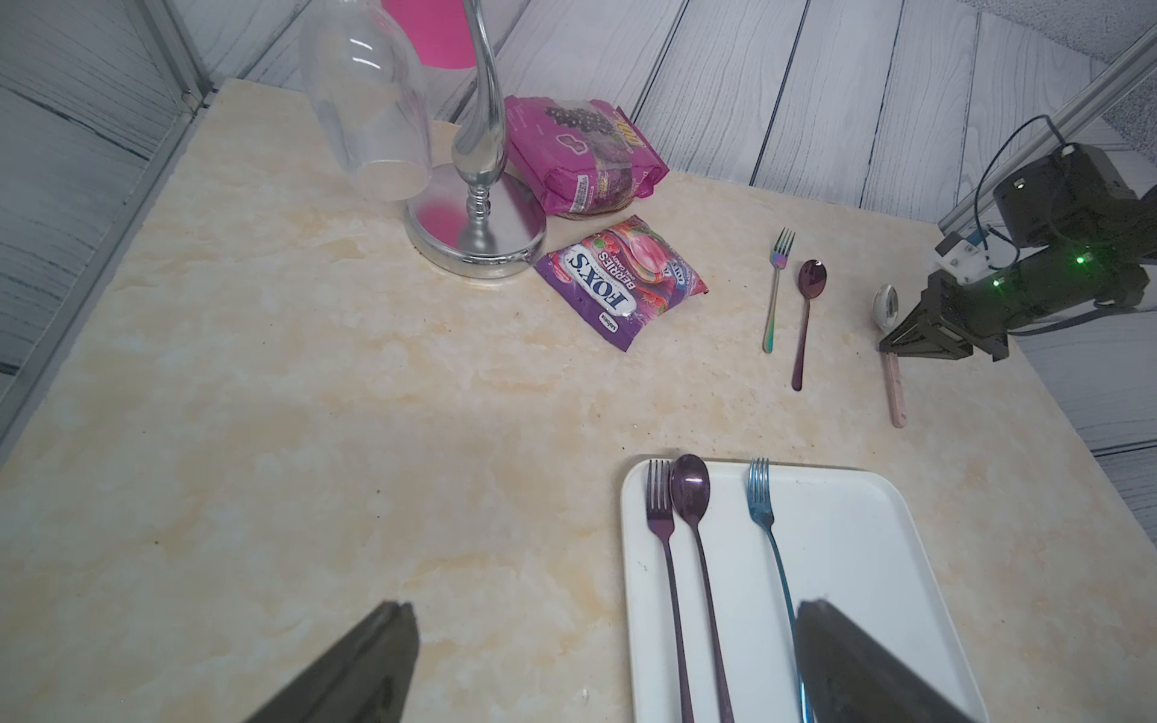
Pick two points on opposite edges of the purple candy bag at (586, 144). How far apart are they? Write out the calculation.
Physical size ~ 13.4 cm
Edge pixels: (583, 216), (588, 101)
Size in pixels = sqrt((588 - 583)**2 + (216 - 101)**2) = 115 px
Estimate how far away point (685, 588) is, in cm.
31.5
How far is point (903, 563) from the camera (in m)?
0.380
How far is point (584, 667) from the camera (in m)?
0.274
